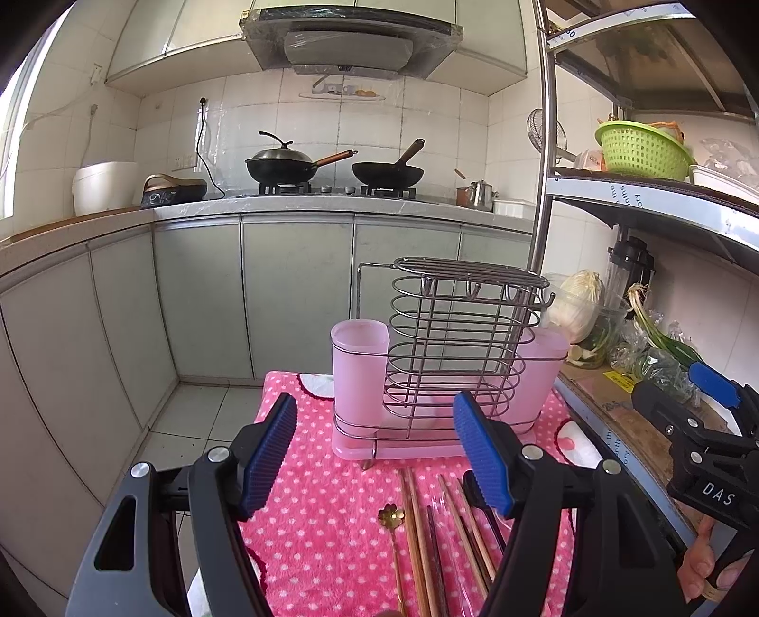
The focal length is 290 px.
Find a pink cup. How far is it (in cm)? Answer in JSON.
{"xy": [359, 341], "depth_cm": 29.3}
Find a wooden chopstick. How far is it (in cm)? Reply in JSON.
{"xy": [446, 493], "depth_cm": 29.2}
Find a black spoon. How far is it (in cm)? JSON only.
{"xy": [467, 485], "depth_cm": 29.4}
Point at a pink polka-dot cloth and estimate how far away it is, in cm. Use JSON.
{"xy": [317, 536], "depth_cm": 23.3}
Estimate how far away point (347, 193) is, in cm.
102.9
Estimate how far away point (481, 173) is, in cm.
148.9
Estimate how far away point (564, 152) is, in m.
0.511
